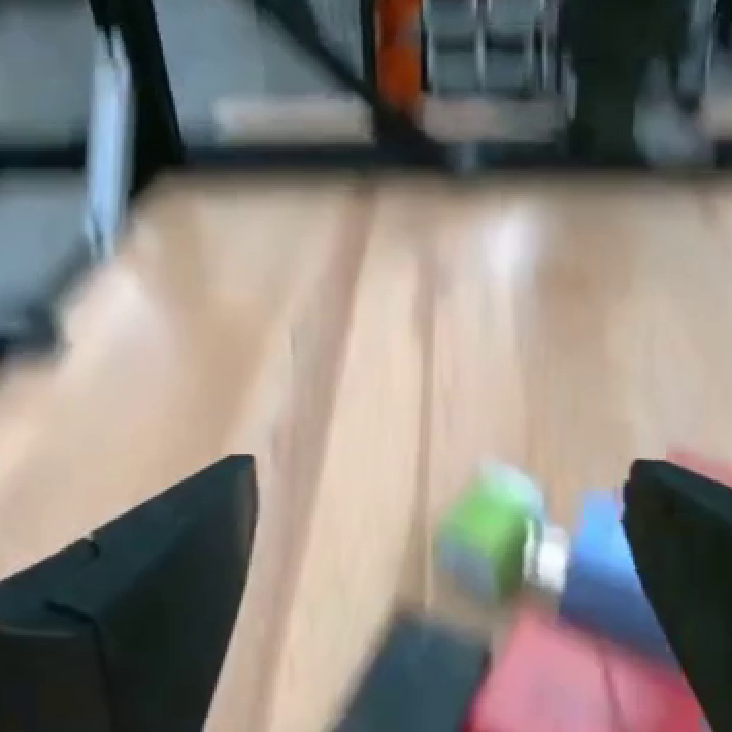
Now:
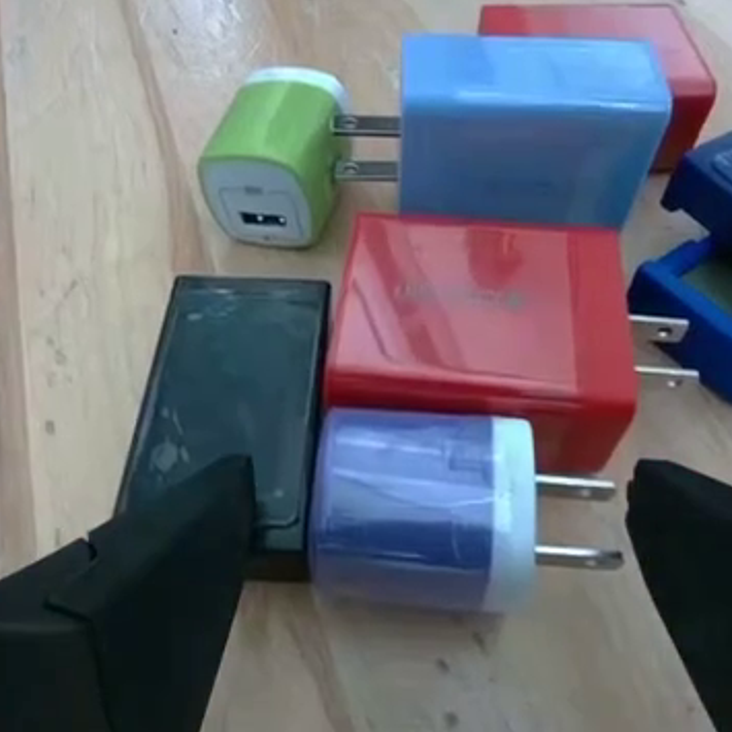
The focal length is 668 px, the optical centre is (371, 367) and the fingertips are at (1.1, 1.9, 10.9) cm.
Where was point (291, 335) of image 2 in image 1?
[457, 674]
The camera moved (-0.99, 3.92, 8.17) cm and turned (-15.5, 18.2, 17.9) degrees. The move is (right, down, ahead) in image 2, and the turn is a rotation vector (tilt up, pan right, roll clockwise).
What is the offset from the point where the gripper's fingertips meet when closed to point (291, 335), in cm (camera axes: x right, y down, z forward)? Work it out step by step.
Same point in image 1: (457, 674)
Lens distortion: small
With the camera's turn undone = (457, 674) rotated by (15.5, -18.2, -17.9) degrees = (303, 470)
Parallax in y = 470 - 335 = 135 px
Pixels from centre = 470 - 367 = 103 px
Depth = (focal length · move down - pixels from centre · move ahead) / parallax = (668 · 3.92 - 103 · 8.17) / 135 = (2618.56 - 841.51) / 135 = 1777.05 / 135 = 13.2 cm
Right of the camera = (x - centre x) · depth / focal length = (291 - 371) · 13.2 / 668 = -1.6 cm
Down from the camera = (y - centre y) · depth / focal length = (335 - 367) · 13.2 / 668 = -0.6 cm
Offset = (right, down, depth) - fingertips = (-1.6, -0.6, 13.2) - (1.1, 1.9, 10.9) = (-2.7, -2.5, 2.3) cm
If I closed now, would that point be between the fingertips? no
